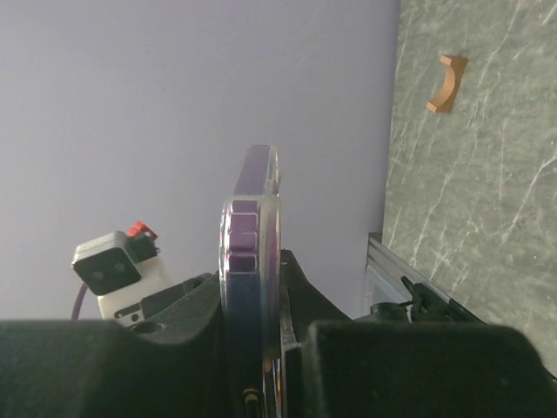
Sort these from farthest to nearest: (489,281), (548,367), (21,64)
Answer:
1. (21,64)
2. (489,281)
3. (548,367)

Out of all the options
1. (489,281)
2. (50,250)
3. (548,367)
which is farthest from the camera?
(50,250)

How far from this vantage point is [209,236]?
0.75 meters

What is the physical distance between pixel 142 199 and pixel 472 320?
23.00 inches

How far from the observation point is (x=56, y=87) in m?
0.63

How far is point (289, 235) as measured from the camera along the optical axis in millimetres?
788

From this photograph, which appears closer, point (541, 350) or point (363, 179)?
point (541, 350)

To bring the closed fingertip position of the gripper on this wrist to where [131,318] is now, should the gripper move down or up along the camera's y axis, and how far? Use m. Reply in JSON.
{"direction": "down", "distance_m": 0.068}

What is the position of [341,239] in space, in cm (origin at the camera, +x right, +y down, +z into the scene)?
(13.6, 6.5, 81.4)

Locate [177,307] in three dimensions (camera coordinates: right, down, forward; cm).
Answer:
(-2.3, 2.3, 8.7)

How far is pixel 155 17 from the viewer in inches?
24.82

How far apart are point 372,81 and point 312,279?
42.8 cm

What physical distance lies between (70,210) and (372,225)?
1.976 ft

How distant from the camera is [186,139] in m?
0.69

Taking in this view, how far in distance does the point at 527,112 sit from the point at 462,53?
14.6 cm

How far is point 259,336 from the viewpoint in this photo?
86 millimetres

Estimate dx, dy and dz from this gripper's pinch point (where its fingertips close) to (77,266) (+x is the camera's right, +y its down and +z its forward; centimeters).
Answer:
(-14.9, 2.6, 14.0)

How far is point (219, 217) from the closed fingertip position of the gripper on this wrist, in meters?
0.61

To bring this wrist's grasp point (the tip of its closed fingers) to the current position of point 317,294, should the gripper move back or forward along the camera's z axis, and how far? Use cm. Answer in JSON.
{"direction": "back", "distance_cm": 5.4}

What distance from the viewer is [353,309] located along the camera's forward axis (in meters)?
0.87

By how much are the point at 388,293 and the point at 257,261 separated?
28.48 inches

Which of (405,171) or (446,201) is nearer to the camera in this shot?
(446,201)

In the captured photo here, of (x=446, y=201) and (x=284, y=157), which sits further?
(x=284, y=157)

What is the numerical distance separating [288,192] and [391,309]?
318mm

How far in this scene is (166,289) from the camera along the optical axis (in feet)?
1.00

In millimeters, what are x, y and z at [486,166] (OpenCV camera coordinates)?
(269, -55, 485)

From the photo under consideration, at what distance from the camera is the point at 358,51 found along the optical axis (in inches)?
27.97
